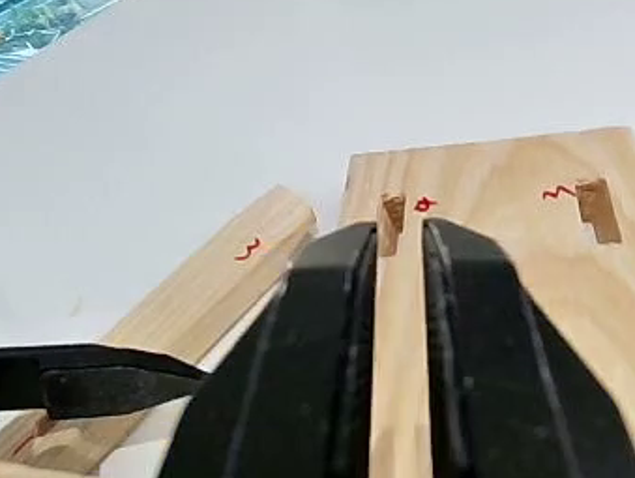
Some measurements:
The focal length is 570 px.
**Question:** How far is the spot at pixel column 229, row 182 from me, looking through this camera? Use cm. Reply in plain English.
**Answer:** The photo places the spot at pixel column 229, row 182 at a depth of 35.5 cm.

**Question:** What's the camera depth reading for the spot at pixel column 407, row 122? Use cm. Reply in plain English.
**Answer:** Along the camera's viewing axis, the spot at pixel column 407, row 122 is 33.8 cm out.

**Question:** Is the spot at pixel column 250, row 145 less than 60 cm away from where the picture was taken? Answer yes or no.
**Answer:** Yes

